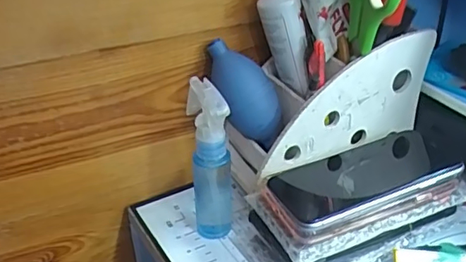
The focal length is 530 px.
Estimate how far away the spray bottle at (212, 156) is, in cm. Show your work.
Edge pixels: (208, 78), (212, 238)
Physical span: about 12.8 cm
Span in pixels = sqrt((212 - 208)^2 + (238 - 78)^2) = 160 px
Depth = focal length * physical span / span in pixels = 530 * 12.8 / 160 = 42.4 cm
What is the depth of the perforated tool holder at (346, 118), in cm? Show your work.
Edge pixels: (259, 185), (436, 32)
Physical span: about 20.5 cm
Span in pixels = sqrt((436 - 259)^2 + (185 - 32)^2) = 234 px
Depth = focal length * physical span / span in pixels = 530 * 20.5 / 234 = 46.4 cm
